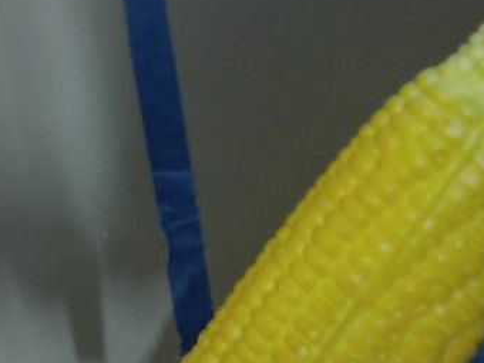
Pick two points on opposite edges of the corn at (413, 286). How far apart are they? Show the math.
True span ~ 4.4 cm
Edge pixels: (299, 206), (483, 335)
Apparent span = sqrt((483 - 299)**2 + (335 - 206)**2) = 225 px
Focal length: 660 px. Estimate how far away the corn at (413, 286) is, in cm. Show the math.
Depth = focal length * true span / apparent span = 660 * 4.4 / 225 = 12.9 cm
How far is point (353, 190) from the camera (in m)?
0.131
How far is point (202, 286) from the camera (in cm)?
17.0
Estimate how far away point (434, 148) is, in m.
0.124
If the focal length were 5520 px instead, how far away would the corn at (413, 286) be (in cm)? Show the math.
Depth = focal length * true span / apparent span = 5520 * 4.4 / 225 = 107.9 cm
